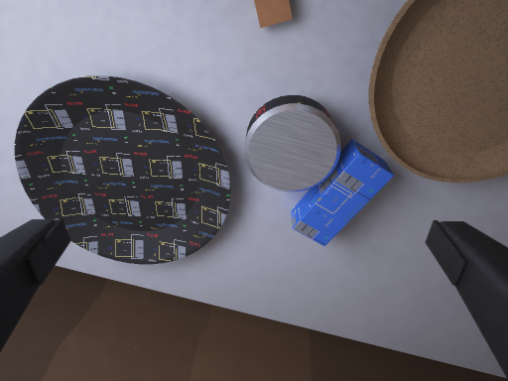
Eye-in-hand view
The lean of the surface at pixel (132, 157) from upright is 90°.
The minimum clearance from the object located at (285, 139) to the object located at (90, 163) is 0.021 m.
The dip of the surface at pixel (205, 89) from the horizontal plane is 0°.
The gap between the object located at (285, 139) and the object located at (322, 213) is 0.007 m.
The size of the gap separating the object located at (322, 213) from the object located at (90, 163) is 0.067 m.
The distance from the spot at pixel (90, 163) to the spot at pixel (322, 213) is 0.239 m.
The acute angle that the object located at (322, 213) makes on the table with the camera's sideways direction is 58°.
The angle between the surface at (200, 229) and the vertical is 65°.
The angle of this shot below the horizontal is 59°.
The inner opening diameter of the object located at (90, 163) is 0.209 m.
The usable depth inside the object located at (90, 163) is 0.016 m.
